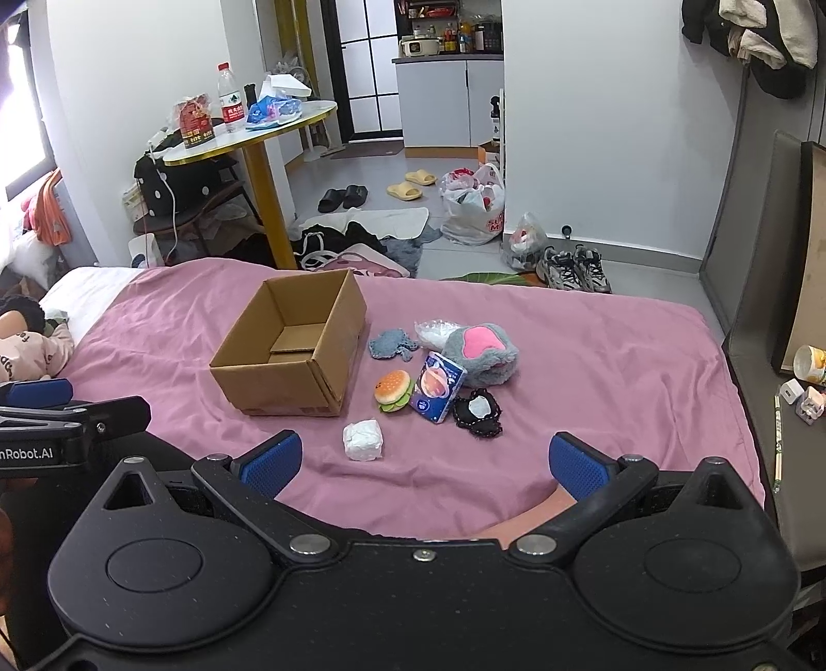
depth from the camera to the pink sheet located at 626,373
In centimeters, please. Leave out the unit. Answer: 45.4
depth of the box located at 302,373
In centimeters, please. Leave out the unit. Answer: 40.1
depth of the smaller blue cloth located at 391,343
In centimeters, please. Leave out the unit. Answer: 54.4
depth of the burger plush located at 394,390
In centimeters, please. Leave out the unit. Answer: 45.0
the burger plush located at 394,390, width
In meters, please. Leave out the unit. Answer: 0.050
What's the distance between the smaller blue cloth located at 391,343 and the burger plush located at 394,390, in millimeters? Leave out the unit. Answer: 109
